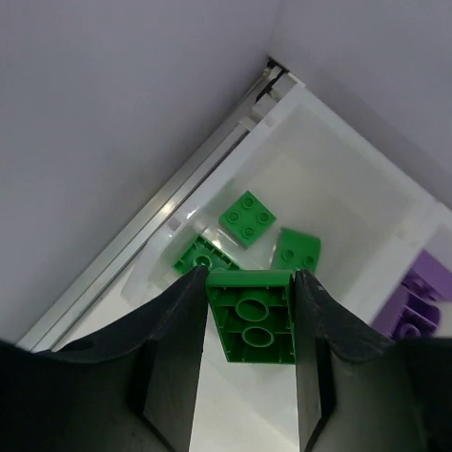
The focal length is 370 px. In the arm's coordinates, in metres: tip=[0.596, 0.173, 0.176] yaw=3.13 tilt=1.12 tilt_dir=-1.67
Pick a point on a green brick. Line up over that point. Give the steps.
Green brick: pixel (252, 317)
Spot straight below the gripper: (247, 277)
Error right in the image ≈ 0.001 m
Error up in the image ≈ -0.016 m
Image right, in the arm's axes = (cos(yaw), sin(yaw)) = (cos(3.13), sin(3.13)) = (-1.000, 0.012)
Image up, in the arm's axes = (-sin(yaw), cos(yaw)) = (-0.012, -1.000)
Move = error right * image right + error up * image up = 0.001 * (-1.000, 0.012) + (-0.016) * (-0.012, -1.000) = (-0.001, 0.016) m
Target = tip + move = (0.596, 0.173) + (-0.001, 0.016) = (0.595, 0.189) m
Length of the move = sqrt((-0.001)^2 + 0.016^2) = 0.016 m
Lined up to begin with (within 0.02 m)? 0.016 < 0.02, so yes
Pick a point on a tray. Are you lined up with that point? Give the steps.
Tray: pixel (371, 185)
Spot straight below the gripper: (247, 277)
Error right in the image ≈ 0.103 m
Error up in the image ≈ 0.079 m
Image right, in the arm's axes = (cos(yaw), sin(yaw)) = (cos(3.13), sin(3.13)) = (-1.000, 0.012)
Image up, in the arm's axes = (-sin(yaw), cos(yaw)) = (-0.012, -1.000)
Move = error right * image right + error up * image up = 0.103 * (-1.000, 0.012) + 0.079 * (-0.012, -1.000) = (-0.104, -0.078) m
Target = tip + move = (0.596, 0.173) + (-0.104, -0.078) = (0.492, 0.095) m
Length of the move = sqrt((-0.104)^2 + (-0.078)^2) = 0.130 m
Lined up (within 0.02 m)? 0.130 >= 0.02, so no
